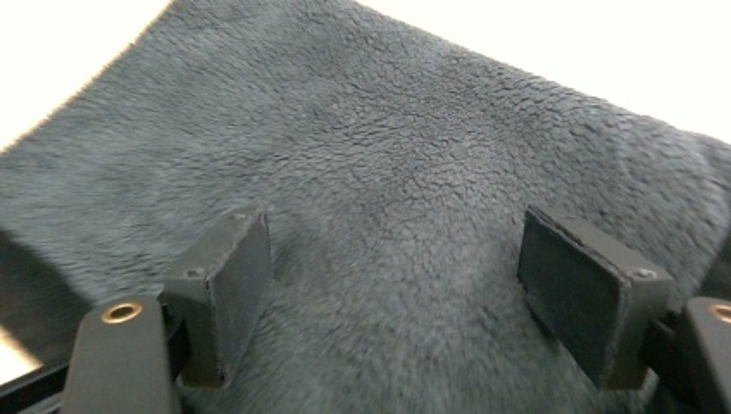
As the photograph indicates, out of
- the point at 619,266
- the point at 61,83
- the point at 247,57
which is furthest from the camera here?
the point at 61,83

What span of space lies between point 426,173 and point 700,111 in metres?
0.125

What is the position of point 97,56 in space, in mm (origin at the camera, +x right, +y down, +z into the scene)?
(-118, -66, 164)

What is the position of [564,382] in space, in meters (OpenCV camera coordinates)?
(0.045, 0.039, 0.083)

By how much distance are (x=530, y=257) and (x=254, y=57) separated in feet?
0.366

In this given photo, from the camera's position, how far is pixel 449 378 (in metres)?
0.083

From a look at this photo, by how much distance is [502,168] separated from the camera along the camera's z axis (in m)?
0.105

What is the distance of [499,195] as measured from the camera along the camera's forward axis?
10.0 cm

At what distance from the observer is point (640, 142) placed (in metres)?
0.104

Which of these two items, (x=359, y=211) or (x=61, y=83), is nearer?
(x=359, y=211)

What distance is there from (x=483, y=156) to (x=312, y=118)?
53 mm

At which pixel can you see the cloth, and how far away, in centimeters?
(388, 173), 10.3 centimeters

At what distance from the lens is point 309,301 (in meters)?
0.092

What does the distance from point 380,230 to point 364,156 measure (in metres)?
0.024

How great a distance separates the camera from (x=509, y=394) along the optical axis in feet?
0.269

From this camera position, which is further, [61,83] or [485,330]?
[61,83]

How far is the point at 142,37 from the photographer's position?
0.460ft

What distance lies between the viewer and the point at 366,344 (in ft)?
0.284
